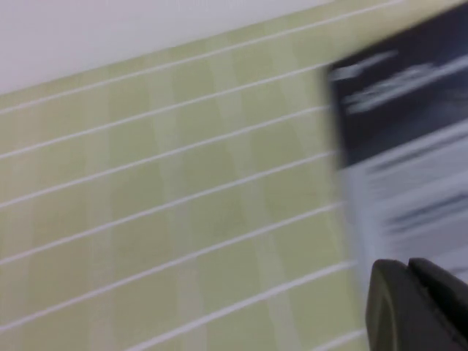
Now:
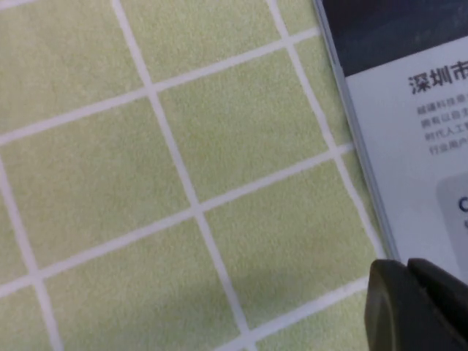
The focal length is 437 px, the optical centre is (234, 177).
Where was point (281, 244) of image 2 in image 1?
[320, 252]
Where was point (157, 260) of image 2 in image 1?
[257, 257]
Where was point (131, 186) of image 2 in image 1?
[244, 224]
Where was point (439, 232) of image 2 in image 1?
[407, 247]
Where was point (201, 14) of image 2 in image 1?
[277, 150]
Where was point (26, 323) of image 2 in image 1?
[196, 283]
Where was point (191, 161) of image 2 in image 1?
[272, 213]
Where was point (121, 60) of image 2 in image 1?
[240, 171]
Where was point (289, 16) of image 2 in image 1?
[320, 149]
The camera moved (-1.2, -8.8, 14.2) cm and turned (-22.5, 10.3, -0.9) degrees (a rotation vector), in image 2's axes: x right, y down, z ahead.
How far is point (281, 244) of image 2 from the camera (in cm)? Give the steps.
Match in image 1: (320, 252)
Lens distortion: small
Corrected for the turn = (320, 252) rotated by (22.5, -10.3, 0.9) degrees = (240, 78)
Disparity in y = 78 - 244 = -166 px
Pixels from centre = 78 - 177 = -99 px
Depth = (focal length × move down - pixels from centre × move ahead) / disparity = (437 × (-8.8) - (-99) × 14.2) / (-166) = (-3845.6 - (-1405.8)) / (-166) = -2439.8 / (-166) = 14.7 cm
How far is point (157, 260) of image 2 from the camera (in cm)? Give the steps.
Match in image 1: (257, 257)
Lens distortion: small
Corrected for the turn = (257, 257) rotated by (22.5, -10.3, 0.9) degrees = (177, 82)
Disparity in y = 82 - 260 = -178 px
Pixels from centre = 82 - 177 = -95 px
Depth = (focal length × move down - pixels from centre × move ahead) / disparity = (437 × (-8.8) - (-95) × 14.2) / (-178) = (-3845.6 - (-1349)) / (-178) = -2496.6 / (-178) = 14.0 cm
